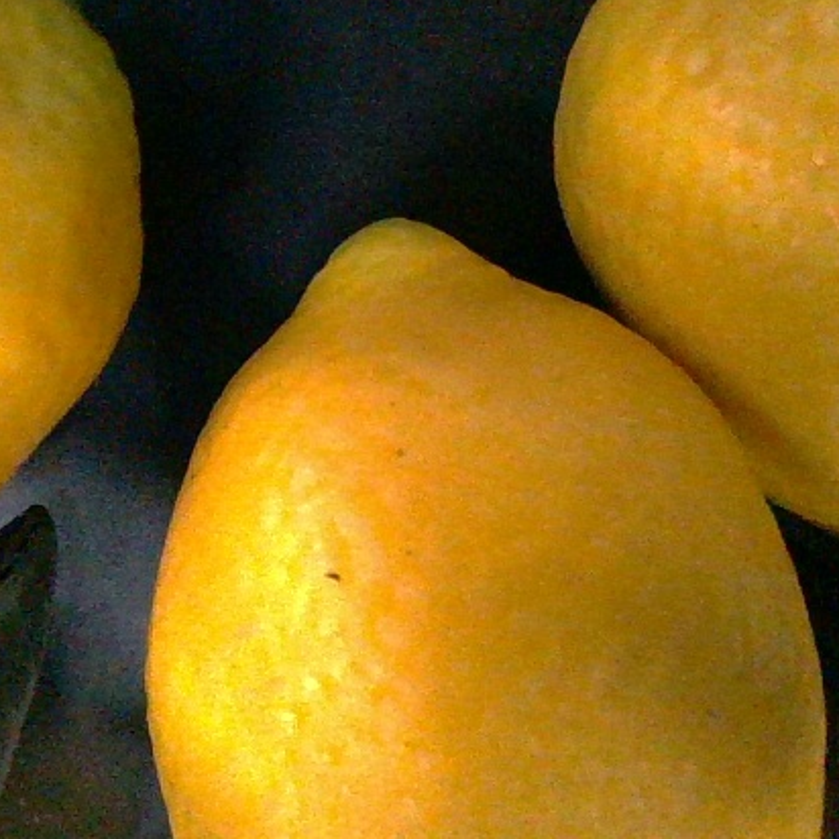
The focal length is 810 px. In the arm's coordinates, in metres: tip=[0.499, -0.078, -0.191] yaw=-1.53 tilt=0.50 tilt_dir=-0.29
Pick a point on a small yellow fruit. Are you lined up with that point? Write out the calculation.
Small yellow fruit: pixel (766, 106)
Spot straight below the gripper: (386, 542)
Error right in the image ≈ 0.019 m
Error up in the image ≈ 0.045 m
Image right, in the arm's axes = (cos(yaw), sin(yaw)) = (cos(-1.53), sin(-1.53)) = (0.041, -0.999)
Image up, in the arm's axes = (-sin(yaw), cos(yaw)) = (0.999, 0.041)
Move = error right · image right + error up · image up = 0.019 · (0.041, -0.999) + 0.045 · (0.999, 0.041) = (0.046, -0.017) m
Target = tip + move = (0.499, -0.078) + (0.046, -0.017) = (0.545, -0.095) m
Length of the move = √(0.046² + (-0.017)²) = 0.049 m
Lined up (within 0.02 m)? 0.049 ≥ 0.02, so no
